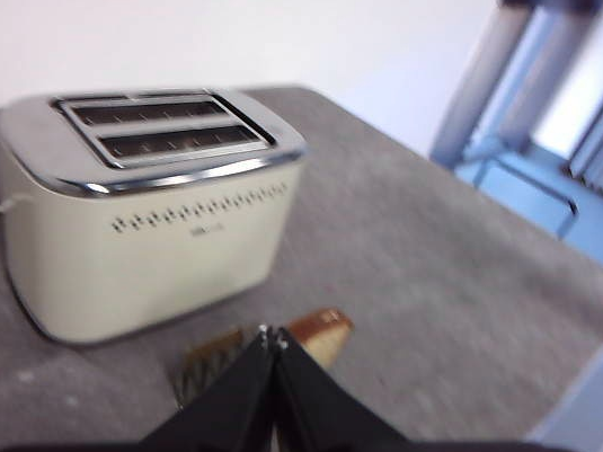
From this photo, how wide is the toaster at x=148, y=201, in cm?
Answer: 24.9 cm
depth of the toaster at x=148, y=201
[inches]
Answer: 14.6 in
